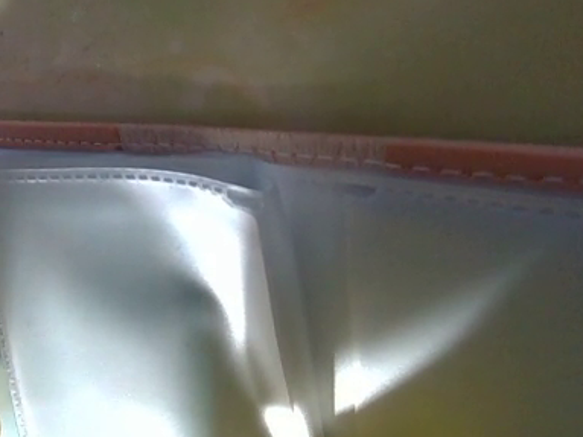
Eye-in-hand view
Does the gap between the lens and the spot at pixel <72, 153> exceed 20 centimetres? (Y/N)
N

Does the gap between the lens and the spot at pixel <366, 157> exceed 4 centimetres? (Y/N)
Y

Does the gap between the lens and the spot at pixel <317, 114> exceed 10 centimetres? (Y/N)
N

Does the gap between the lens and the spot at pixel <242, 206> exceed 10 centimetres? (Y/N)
N

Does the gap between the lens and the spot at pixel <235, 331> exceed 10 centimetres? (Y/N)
N

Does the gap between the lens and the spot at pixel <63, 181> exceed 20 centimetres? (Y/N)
N

